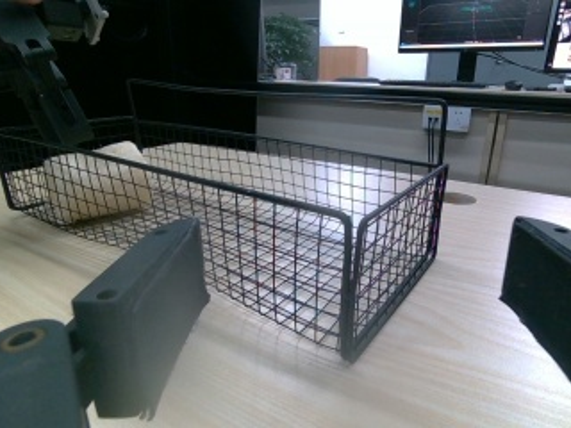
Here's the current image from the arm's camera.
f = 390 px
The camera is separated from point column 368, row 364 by 192mm.
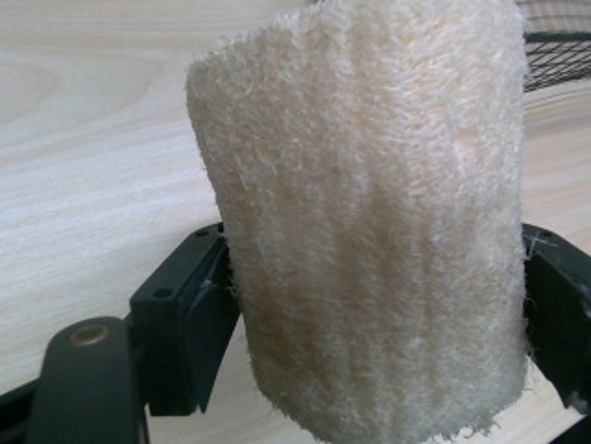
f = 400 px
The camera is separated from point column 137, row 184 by 181mm.
